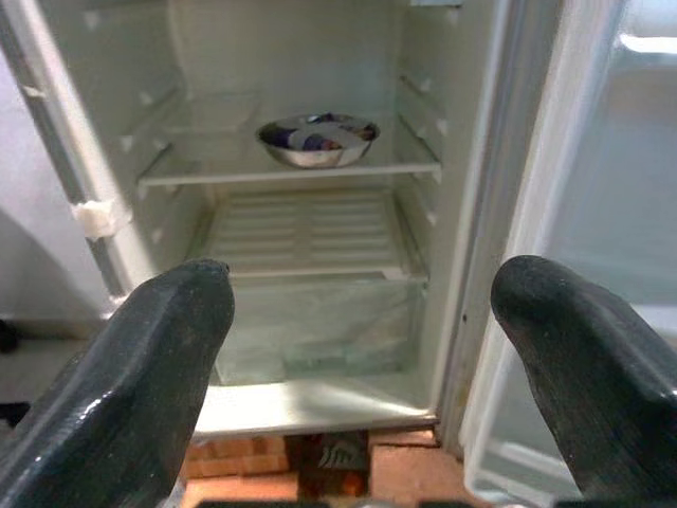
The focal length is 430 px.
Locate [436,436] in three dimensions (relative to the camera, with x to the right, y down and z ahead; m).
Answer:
(0.162, 0.309, 0.721)

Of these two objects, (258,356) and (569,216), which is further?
(258,356)

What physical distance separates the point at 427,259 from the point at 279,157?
26.4 cm

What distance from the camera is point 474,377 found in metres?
0.505

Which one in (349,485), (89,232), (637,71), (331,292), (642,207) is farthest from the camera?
(349,485)

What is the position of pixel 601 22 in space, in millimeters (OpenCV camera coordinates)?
(161, -143, 261)

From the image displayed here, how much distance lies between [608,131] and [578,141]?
0.026 m

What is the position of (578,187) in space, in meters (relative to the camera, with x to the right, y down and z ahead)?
(0.195, -0.055, 0.349)

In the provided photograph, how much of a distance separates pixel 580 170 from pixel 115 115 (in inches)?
18.80

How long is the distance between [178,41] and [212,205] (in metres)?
0.280

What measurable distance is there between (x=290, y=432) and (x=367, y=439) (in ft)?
0.470

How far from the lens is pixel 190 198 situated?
722 mm

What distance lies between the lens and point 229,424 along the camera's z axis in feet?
2.302

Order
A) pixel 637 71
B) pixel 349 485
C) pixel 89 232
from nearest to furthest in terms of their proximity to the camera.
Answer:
pixel 637 71
pixel 89 232
pixel 349 485

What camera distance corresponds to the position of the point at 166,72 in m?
0.636

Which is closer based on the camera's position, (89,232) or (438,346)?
(89,232)

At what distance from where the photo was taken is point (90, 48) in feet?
1.438

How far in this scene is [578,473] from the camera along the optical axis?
2.98 inches

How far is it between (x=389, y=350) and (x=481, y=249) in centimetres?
33.3

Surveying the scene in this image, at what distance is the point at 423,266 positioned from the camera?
2.151ft

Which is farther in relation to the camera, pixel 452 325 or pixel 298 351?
pixel 298 351

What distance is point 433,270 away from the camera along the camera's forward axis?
620 mm

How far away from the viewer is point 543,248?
36.3 cm
